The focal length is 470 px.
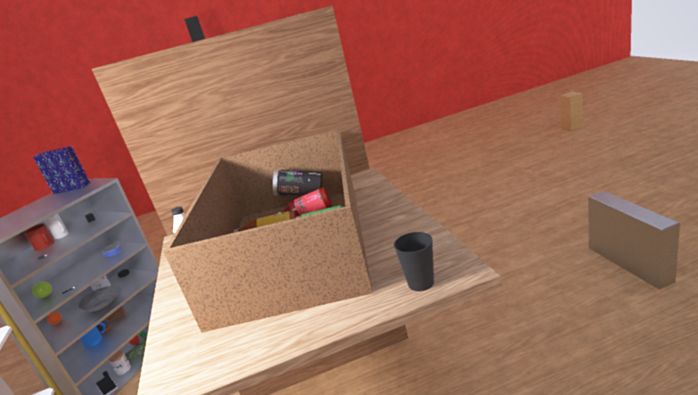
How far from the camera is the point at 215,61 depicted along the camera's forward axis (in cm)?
156.5

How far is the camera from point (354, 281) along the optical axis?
103.2cm

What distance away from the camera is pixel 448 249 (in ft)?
3.73

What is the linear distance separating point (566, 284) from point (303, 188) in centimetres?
153.4

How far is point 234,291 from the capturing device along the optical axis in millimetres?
1024

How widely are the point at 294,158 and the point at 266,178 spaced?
11.9 centimetres

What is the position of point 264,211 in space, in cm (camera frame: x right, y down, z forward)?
(-28.8, 4.9, 159.8)

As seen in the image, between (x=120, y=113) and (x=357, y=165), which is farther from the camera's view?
(x=357, y=165)

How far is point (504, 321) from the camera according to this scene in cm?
216.7

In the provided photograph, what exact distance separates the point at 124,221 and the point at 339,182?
146.4 centimetres

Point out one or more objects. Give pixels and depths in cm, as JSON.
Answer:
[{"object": "cup", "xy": [416, 261], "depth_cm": 97.3}, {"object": "jar", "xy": [296, 182], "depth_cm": 146.5}, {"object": "bottle", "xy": [310, 202], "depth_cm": 142.4}]

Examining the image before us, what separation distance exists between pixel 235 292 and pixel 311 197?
0.47 metres

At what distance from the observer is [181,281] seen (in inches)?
39.61

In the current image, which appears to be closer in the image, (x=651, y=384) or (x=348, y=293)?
(x=348, y=293)

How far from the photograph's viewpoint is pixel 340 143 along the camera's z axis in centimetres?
136.7

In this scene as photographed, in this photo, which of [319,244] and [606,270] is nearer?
[319,244]

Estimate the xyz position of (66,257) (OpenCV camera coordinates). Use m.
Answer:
(-1.458, 0.308, 2.426)

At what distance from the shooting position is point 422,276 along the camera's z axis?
99.4 cm
